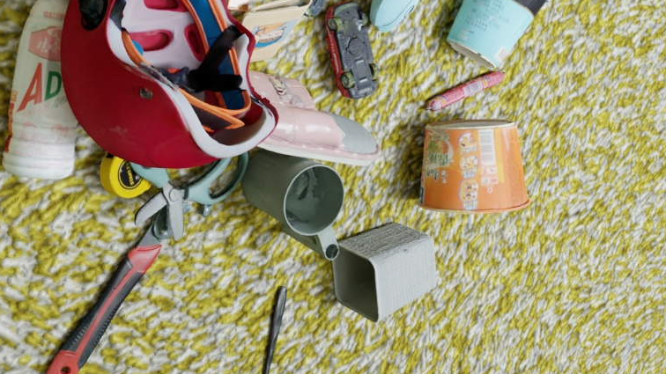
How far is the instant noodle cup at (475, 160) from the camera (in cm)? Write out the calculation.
Opposite edges: (421, 172), (524, 172)
Physical span ≈ 13.9 cm
Span in the image = 524 - 421 = 103 px
Focal length ≈ 810 px
Distance from the camera = focal length × physical span / span in the image = 810 × 13.9 / 103 = 109.3 cm
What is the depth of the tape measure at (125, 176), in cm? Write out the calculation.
Opposite edges: (103, 158), (140, 194)
Physical span ≈ 5.6 cm
Span in the image = √((140 - 103)² + (194 - 158)²) = 52 px
Distance from the camera = focal length × physical span / span in the image = 810 × 5.6 / 52 = 87.2 cm
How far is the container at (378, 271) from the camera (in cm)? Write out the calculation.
Opposite edges: (333, 272), (437, 272)
Physical span ≈ 13.9 cm
Span in the image = 437 - 333 = 104 px
Distance from the camera = focal length × physical span / span in the image = 810 × 13.9 / 104 = 108.3 cm
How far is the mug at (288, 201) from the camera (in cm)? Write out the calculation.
Opposite edges: (241, 186), (338, 247)
Physical span ≈ 13.6 cm
Span in the image = √((338 - 241)² + (247 - 186)²) = 115 px
Distance from the camera = focal length × physical span / span in the image = 810 × 13.6 / 115 = 95.8 cm
